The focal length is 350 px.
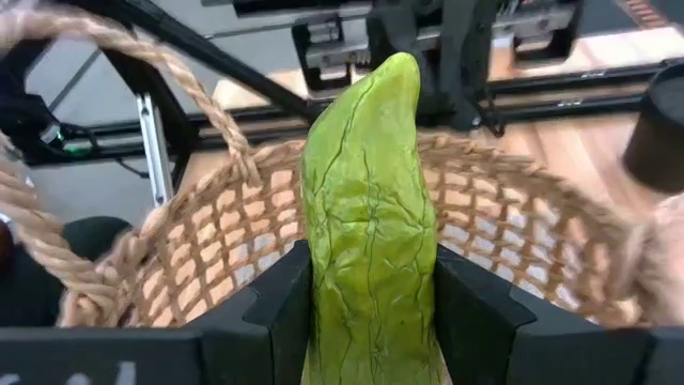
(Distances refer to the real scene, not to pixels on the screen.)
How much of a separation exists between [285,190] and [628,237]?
0.212m

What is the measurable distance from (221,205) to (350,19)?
6.41 inches

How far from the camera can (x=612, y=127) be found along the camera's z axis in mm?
444

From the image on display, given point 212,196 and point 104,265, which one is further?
point 212,196

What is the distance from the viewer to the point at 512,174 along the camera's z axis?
221 millimetres

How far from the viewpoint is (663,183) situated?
369 millimetres

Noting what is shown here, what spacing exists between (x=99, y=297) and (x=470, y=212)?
247mm

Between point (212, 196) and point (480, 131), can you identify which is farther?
point (480, 131)

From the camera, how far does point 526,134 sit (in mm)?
459

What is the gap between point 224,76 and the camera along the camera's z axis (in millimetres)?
424

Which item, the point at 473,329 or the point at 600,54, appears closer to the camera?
the point at 473,329

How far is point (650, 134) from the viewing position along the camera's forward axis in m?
0.349

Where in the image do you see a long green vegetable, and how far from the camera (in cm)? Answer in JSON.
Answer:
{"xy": [369, 214], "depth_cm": 8.8}

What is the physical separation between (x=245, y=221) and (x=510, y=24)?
232mm

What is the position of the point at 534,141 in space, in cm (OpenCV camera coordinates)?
(25.4, -7.0, 44.9)

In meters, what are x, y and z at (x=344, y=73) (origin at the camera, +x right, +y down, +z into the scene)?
(0.003, -0.094, 0.266)

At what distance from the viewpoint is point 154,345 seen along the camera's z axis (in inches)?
1.37

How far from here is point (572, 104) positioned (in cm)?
45.8
